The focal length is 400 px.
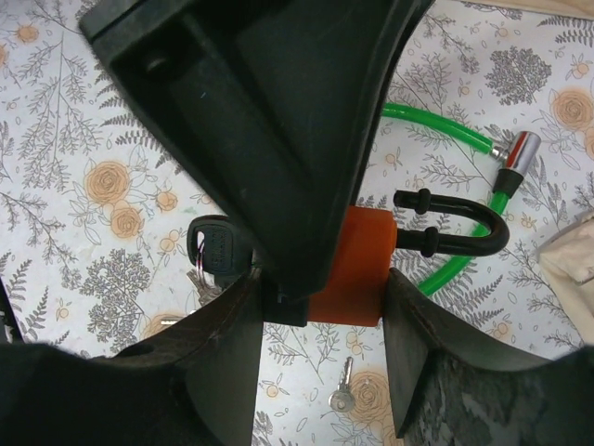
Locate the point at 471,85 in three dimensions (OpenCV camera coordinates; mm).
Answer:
(162, -127, 359)

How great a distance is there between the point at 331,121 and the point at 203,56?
3.2 centimetres

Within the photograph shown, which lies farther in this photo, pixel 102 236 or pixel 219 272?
pixel 102 236

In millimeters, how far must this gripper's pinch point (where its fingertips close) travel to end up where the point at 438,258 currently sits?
215

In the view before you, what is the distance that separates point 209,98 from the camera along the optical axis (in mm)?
96

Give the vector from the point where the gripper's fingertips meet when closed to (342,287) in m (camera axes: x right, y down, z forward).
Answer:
(0.005, 0.001, -0.017)

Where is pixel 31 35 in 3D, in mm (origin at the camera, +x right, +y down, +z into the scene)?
(-254, -179, 403)

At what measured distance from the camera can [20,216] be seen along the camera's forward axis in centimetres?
36.9

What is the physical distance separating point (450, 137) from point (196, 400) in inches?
13.40

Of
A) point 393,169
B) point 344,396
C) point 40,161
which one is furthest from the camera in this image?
point 40,161

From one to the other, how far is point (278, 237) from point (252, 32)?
0.051 m

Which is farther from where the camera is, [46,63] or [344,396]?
[46,63]

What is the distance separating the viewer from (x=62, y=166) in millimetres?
375

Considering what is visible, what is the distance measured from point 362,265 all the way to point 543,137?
1.018 ft

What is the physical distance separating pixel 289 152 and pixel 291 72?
1.9 cm

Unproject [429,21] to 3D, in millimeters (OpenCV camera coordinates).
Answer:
(127, -192, 374)

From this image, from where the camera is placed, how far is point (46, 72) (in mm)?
394

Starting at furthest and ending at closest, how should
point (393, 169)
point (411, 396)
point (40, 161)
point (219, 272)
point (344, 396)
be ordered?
point (40, 161), point (393, 169), point (344, 396), point (219, 272), point (411, 396)

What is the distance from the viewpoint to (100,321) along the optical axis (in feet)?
1.135

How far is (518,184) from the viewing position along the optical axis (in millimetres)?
322

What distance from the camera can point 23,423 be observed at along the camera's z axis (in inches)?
1.44

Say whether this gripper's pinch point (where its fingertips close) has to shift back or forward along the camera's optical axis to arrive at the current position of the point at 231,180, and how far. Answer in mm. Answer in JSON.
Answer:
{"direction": "back", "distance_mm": 44}

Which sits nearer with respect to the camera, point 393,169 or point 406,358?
point 406,358

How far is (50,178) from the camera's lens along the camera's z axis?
374 millimetres

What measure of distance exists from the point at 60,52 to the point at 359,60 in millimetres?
410

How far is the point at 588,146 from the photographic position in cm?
34.0

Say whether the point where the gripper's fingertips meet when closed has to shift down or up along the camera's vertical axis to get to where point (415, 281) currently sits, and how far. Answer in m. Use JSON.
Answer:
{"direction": "down", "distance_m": 0.029}
